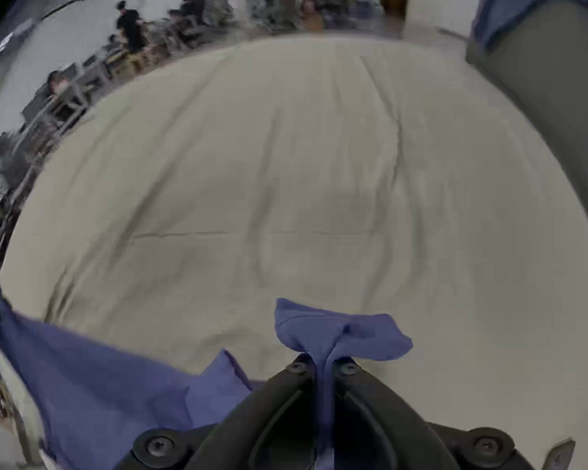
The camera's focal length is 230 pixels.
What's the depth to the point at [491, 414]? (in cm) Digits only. 11.3
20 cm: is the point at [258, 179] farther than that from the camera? Yes
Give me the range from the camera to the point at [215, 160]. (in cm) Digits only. 31.5
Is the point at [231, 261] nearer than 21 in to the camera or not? Yes
